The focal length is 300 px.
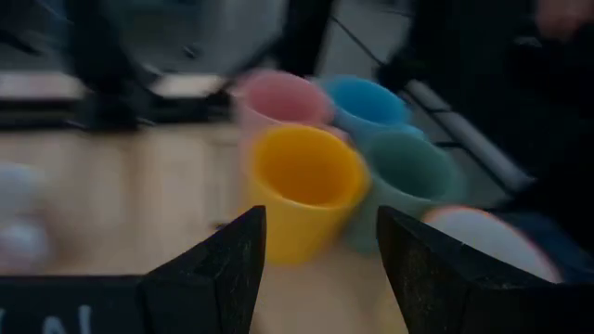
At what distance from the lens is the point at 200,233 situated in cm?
43.4

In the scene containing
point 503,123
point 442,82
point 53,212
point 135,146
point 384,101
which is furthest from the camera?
point 442,82

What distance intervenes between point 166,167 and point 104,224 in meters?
0.13

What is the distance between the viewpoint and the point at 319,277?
0.27 meters

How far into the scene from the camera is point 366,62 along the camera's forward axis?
2.90m

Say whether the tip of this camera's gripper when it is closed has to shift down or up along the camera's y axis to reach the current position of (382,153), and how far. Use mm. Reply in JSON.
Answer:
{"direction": "up", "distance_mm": 35}

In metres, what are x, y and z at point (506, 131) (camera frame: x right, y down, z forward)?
(1.593, -0.300, 2.292)

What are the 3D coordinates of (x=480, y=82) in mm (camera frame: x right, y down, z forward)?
(1443, -703, 2376)

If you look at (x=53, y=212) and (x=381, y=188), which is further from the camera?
(x=53, y=212)

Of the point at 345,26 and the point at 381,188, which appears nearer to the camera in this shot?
the point at 381,188

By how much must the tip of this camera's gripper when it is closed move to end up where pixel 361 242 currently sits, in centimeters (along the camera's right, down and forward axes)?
(4.9, 4.9, 17.4)

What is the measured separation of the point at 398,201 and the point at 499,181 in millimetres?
2425

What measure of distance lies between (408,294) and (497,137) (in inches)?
109.05

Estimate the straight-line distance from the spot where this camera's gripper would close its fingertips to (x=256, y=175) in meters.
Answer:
0.11

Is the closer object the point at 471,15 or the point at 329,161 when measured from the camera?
the point at 329,161

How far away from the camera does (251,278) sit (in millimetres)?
84

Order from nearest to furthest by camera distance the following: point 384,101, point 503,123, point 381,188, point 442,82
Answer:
point 381,188, point 384,101, point 503,123, point 442,82

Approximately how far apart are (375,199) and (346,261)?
79mm

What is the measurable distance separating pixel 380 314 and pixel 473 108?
2707 millimetres

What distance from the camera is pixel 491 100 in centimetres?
233.6

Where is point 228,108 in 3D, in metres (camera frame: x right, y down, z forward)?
(-0.149, -0.131, 0.635)

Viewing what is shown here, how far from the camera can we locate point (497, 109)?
2.32 metres

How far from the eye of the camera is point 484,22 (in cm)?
223.6

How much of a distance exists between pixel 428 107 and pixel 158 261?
2847 mm

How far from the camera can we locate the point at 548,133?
2.03 meters

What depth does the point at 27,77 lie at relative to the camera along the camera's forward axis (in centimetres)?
57.6

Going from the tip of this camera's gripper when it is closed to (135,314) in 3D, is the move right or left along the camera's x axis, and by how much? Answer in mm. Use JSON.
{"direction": "left", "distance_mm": 29}
